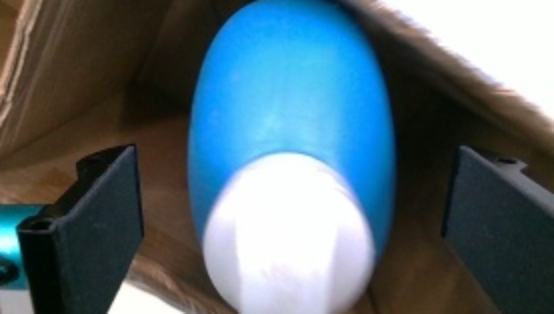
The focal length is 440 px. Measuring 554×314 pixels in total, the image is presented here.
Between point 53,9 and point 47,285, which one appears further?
point 53,9

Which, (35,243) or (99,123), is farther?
(99,123)

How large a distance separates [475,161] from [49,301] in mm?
86

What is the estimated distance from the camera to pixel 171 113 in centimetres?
24.2

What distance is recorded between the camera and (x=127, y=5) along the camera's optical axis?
0.166m

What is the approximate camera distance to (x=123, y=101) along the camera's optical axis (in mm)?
220

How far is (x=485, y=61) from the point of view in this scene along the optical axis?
25.8 centimetres

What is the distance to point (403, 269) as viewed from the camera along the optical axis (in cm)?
18.5

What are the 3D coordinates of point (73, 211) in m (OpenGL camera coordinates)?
(-0.032, -0.009, -0.067)

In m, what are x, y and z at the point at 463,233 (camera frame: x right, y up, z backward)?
(0.043, -0.018, -0.102)

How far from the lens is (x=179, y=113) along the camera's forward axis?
0.248 meters

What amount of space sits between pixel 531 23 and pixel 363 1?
0.660 ft

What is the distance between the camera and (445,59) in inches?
3.95

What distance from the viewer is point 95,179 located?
0.078 meters

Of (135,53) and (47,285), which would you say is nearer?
(47,285)

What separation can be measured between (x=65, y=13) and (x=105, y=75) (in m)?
0.072

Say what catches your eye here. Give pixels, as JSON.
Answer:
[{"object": "blue bottle", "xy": [293, 123]}]

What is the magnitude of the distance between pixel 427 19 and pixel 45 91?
207mm
